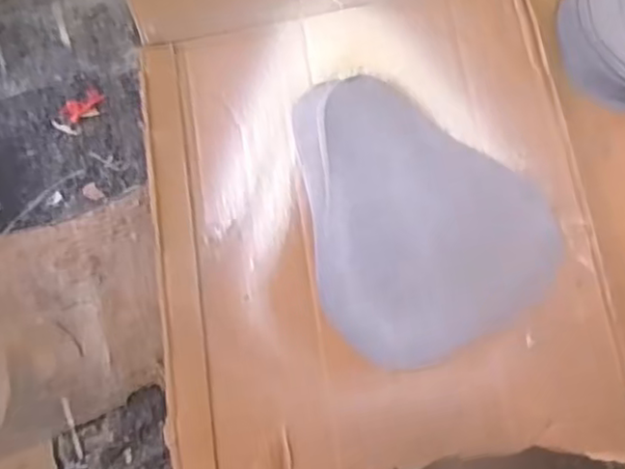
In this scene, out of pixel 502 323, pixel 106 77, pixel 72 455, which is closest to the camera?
pixel 502 323

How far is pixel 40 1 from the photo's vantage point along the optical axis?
855 millimetres

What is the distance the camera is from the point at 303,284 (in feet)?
2.33

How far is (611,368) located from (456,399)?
0.528 ft

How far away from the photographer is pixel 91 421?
73.2 centimetres

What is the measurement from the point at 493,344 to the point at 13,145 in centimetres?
60.2

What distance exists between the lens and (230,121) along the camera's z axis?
2.536 feet

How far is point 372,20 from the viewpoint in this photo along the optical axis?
0.77 meters

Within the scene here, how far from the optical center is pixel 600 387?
0.61m

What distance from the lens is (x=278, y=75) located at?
770 mm

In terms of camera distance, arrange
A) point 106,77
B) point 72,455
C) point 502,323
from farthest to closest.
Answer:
point 106,77 > point 72,455 > point 502,323

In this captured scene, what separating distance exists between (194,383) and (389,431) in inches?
8.31

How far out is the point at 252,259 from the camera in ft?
2.39

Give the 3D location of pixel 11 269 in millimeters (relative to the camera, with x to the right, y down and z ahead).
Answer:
(-329, 39, 775)

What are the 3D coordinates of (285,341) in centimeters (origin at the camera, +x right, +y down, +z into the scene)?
(-2.6, 11.4, 69.7)

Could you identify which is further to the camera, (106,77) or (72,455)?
(106,77)

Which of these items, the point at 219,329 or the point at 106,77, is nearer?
the point at 219,329

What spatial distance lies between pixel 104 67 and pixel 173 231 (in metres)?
0.23

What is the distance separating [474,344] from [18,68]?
636mm

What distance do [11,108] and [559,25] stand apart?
0.66 m

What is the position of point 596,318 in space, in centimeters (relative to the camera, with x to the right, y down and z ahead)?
(29.2, 8.8, 62.4)

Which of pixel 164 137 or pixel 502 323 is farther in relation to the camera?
pixel 164 137

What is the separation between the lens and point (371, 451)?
2.173 feet
